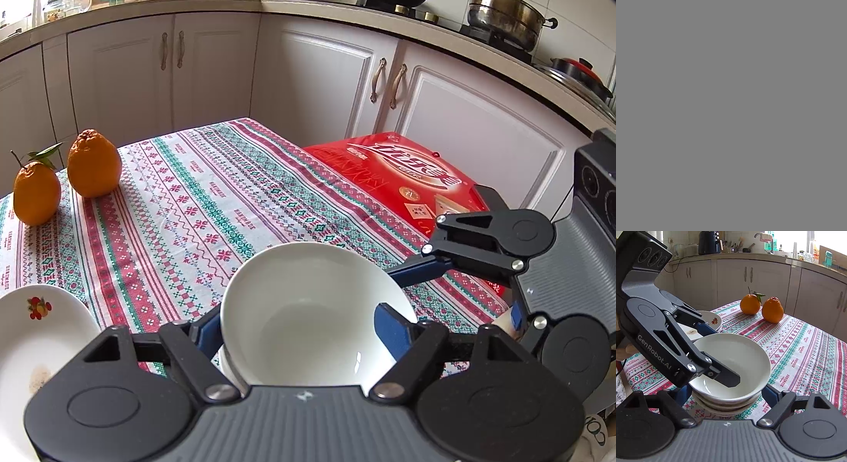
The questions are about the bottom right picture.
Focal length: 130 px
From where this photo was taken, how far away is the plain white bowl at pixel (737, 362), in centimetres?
It's about 18.7 cm away.
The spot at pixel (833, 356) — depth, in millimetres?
About 330 mm.
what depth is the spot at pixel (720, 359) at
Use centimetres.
That's 18.8 cm.
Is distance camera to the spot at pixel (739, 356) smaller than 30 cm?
Yes
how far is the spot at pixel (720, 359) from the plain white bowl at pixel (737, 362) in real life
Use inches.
Just about 1.0 in.
